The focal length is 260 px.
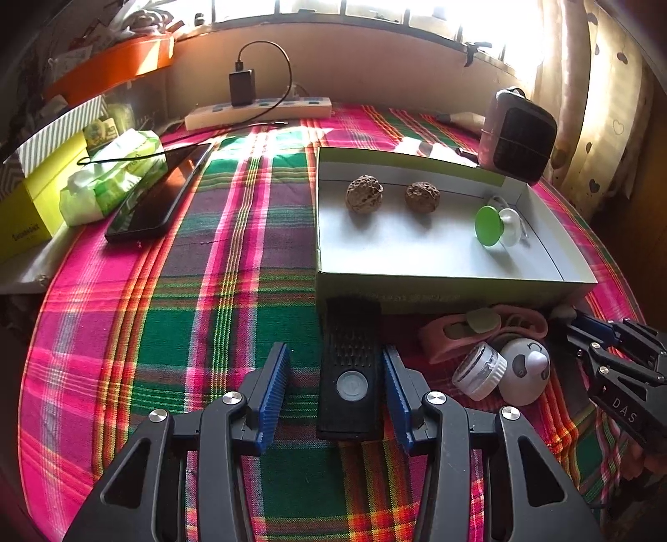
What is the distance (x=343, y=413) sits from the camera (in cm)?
9.2

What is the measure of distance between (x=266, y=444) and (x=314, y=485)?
44mm

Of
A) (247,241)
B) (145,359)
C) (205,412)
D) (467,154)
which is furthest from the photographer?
(467,154)

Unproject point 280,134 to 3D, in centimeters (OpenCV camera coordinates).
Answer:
(-7.2, -20.1, 30.1)

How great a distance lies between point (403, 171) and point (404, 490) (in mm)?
242

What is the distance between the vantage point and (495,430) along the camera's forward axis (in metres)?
0.062

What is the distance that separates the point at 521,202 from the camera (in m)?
0.232

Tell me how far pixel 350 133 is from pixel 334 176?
14.0cm

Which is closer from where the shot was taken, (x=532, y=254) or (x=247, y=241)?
(x=247, y=241)

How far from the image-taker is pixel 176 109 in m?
0.404

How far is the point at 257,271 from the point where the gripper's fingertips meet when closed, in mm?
69

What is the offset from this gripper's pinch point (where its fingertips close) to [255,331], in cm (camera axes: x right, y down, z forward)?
(-4.2, -0.9, 0.3)

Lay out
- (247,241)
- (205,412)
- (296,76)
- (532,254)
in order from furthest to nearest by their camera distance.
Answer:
(296,76)
(532,254)
(247,241)
(205,412)

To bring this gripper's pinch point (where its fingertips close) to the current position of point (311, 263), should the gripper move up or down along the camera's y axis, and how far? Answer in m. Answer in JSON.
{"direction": "up", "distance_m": 0.048}

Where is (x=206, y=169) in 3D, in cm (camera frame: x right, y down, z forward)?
(-13.9, -12.6, 23.8)

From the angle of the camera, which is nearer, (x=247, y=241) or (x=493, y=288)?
(x=493, y=288)

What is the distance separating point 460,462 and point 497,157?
364mm

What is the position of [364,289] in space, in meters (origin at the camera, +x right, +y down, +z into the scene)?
(0.015, 0.003, 0.122)

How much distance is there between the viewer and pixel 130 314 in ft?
0.424

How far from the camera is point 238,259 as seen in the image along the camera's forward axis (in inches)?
6.43

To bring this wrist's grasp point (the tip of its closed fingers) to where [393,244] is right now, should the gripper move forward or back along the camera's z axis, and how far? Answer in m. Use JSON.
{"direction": "forward", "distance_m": 0.049}

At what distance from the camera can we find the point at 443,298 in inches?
5.12

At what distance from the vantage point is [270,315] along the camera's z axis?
5.51 inches

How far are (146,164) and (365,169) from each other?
24.8cm

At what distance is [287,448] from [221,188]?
0.218 meters

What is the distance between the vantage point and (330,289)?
12.1cm

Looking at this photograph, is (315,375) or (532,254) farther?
(532,254)
